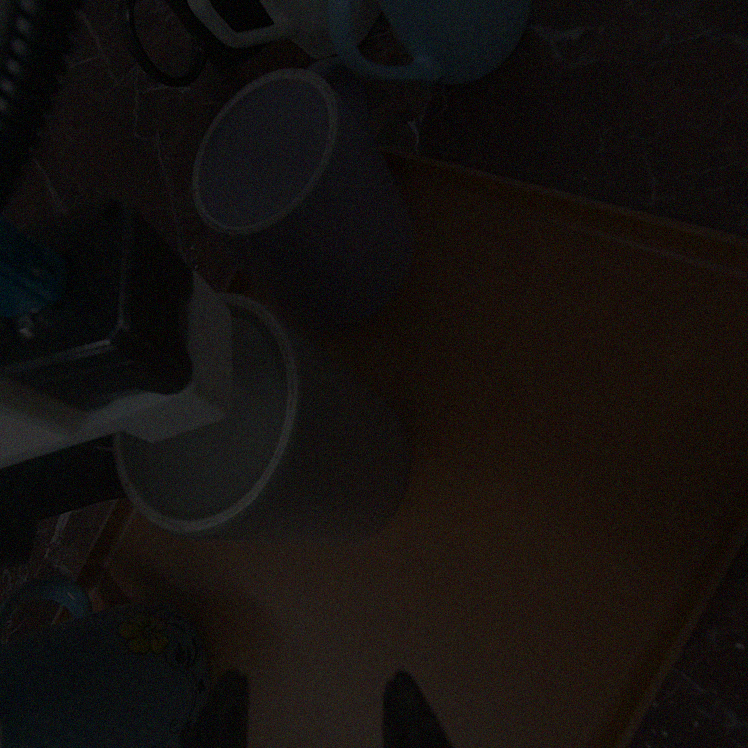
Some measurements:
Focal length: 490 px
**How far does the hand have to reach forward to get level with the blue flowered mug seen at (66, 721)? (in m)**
0.067 meters

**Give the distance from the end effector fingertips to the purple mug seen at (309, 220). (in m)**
0.165 meters

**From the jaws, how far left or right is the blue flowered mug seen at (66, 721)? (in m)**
left: 0.098 meters

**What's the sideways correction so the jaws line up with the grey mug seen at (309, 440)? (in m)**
right: 0.002 meters

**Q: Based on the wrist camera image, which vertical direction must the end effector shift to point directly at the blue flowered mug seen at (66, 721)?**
down

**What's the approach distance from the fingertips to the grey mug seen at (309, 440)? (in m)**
0.074 meters

